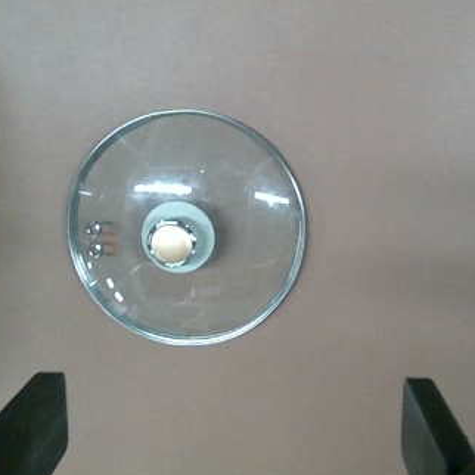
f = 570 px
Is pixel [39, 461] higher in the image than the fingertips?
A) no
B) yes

A

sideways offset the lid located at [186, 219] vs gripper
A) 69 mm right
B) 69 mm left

B

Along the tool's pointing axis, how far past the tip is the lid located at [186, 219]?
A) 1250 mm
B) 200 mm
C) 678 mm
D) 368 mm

D

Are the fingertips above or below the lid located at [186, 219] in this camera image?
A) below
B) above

A

